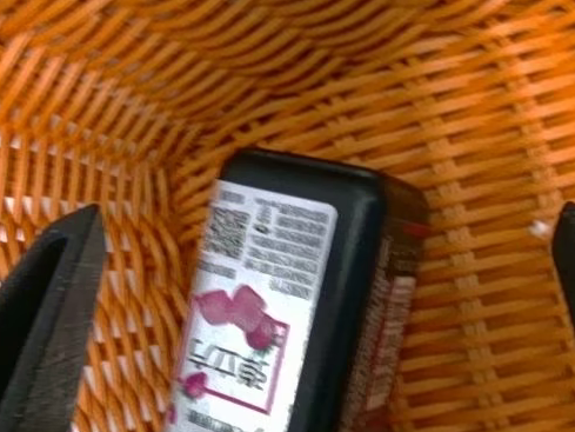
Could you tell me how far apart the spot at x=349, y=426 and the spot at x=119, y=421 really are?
About 6.8cm
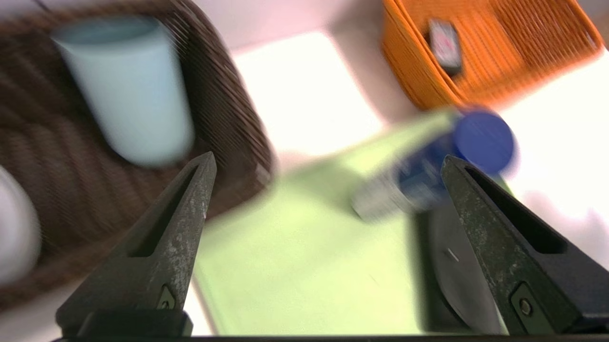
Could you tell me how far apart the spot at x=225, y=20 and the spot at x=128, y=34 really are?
About 11.0cm
